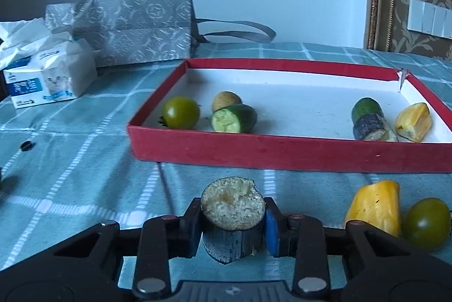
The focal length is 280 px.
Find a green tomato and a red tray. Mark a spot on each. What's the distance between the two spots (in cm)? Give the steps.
Green tomato: pixel (181, 111), depth ~ 24.7 cm
Red tray: pixel (303, 101), depth ~ 31.6 cm
Offset in the image plane ~ 13.2 cm
Depth offset = 31.6 - 24.7 = 6.9 cm
Distance = sqrt(offset in the image plane**2 + depth offset**2) = sqrt(13.2**2 + 6.9**2) = 14.9 cm
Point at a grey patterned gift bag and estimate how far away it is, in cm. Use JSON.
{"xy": [138, 27], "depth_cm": 43.3}
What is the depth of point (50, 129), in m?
0.28
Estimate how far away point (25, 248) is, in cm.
14.4
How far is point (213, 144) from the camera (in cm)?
20.7
